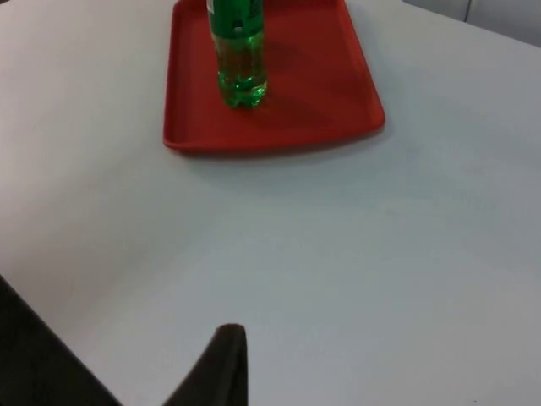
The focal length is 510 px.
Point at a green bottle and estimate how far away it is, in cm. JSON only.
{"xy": [235, 19], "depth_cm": 54.3}
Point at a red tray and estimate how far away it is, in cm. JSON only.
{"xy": [322, 99], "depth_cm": 63.5}
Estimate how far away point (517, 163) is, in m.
0.547
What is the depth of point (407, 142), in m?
0.579
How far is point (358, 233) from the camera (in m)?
0.498
